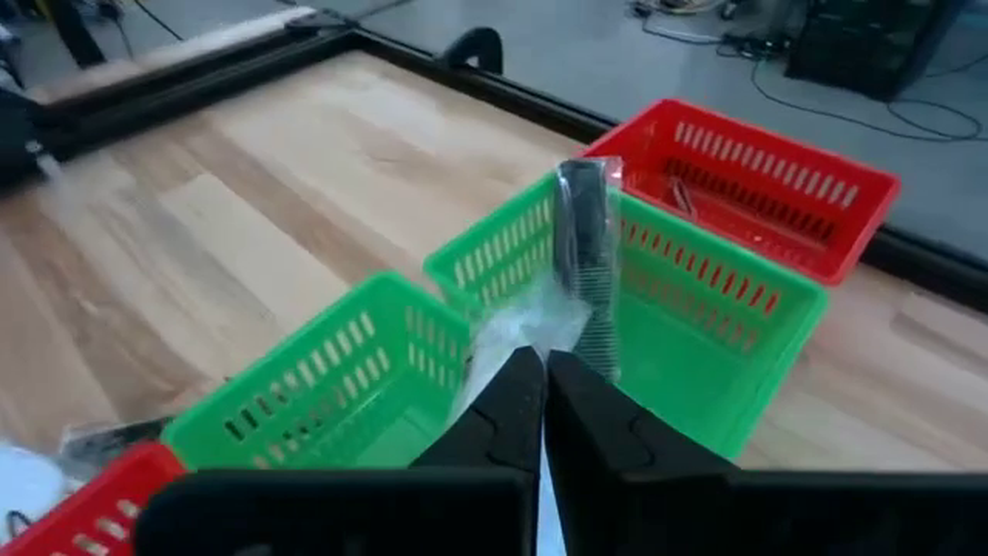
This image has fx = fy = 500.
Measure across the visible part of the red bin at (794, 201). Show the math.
True size: about 15.4 cm
Edge pixels: (627, 123), (871, 235)
Size in pixels = sqrt((871 - 627)^2 + (235 - 123)^2) = 268 px
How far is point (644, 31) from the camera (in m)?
2.892
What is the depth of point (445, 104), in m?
0.467
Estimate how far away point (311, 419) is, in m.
0.227
